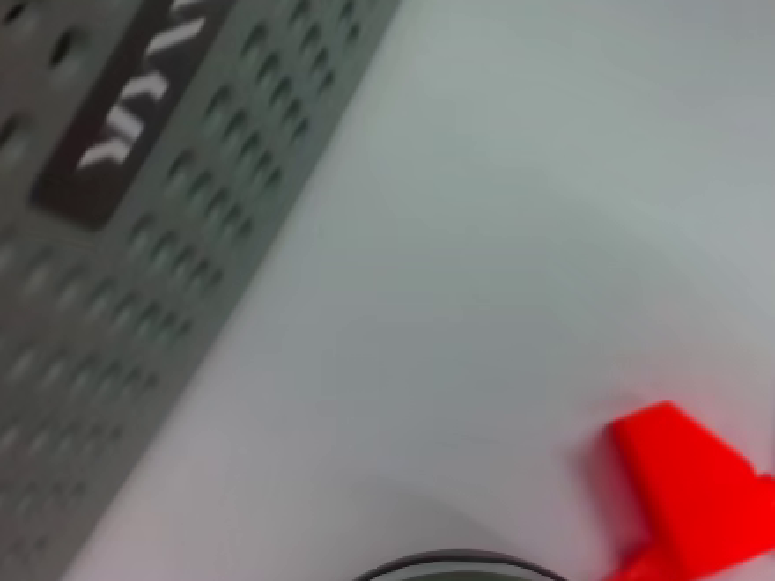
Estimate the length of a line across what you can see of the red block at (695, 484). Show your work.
Actual size ≈ 2.1 cm
Opposite edges: (643, 505), (748, 463)
Apparent size = √((748 - 643)² + (505 - 463)²) = 113 px
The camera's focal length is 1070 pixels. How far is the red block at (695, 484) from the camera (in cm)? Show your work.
Distance = focal length · actual size / apparent size = 1070 · 2.1 / 113 = 19.9 cm
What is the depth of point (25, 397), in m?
0.138
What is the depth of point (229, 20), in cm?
13.8
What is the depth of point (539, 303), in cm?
22.0
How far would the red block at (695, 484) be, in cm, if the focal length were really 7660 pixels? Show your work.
Distance = focal length · actual size / apparent size = 7660 · 2.1 / 113 = 142.4 cm
